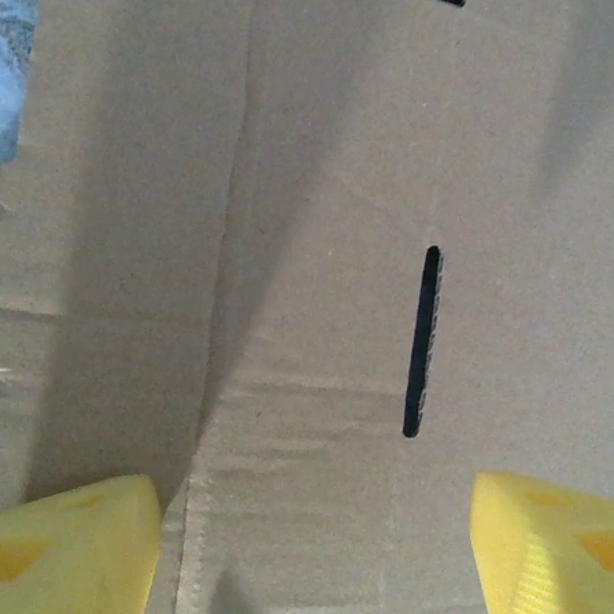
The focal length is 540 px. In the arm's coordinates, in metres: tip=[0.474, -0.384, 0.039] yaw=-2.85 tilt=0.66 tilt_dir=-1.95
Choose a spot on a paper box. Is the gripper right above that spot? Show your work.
Paper box: pixel (309, 247)
Spot straight below the gripper: (283, 486)
Offset right in the picture ~ 0.004 m
Offset up in the picture ~ 0.046 m
Picture right, in the arm's axes = (cos(yaw), sin(yaw)) = (cos(-2.85), sin(-2.85)) = (-0.958, -0.287)
Picture up, in the arm's axes = (-sin(yaw), cos(yaw)) = (0.287, -0.958)
Move = offset right * picture right + offset up * picture up = 0.004 * (-0.958, -0.287) + 0.046 * (0.287, -0.958) = (0.009, -0.045) m
New position = tip + move = (0.474, -0.384) + (0.009, -0.045) = (0.483, -0.429) m
Length of the move = sqrt(0.009**2 + (-0.045)**2) = 0.046 m
Lined up (within 0.02 m)? 0.046 >= 0.02, so no
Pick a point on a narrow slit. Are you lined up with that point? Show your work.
Narrow slit: pixel (420, 341)
Spot straight below the gripper: (283, 486)
Offset right in the picture ~ 0.030 m
Offset up in the picture ~ 0.027 m
Picture right, in the arm's axes = (cos(yaw), sin(yaw)) = (cos(-2.85), sin(-2.85)) = (-0.958, -0.287)
Picture up, in the arm's axes = (-sin(yaw), cos(yaw)) = (0.287, -0.958)
Move = offset right * picture right + offset up * picture up = 0.030 * (-0.958, -0.287) + 0.027 * (0.287, -0.958) = (-0.021, -0.034) m
New position = tip + move = (0.474, -0.384) + (-0.021, -0.034) = (0.453, -0.418) m
Length of the move = sqrt((-0.021)**2 + (-0.034)**2) = 0.040 m
Lined up (within 0.02 m)? 0.040 >= 0.02, so no
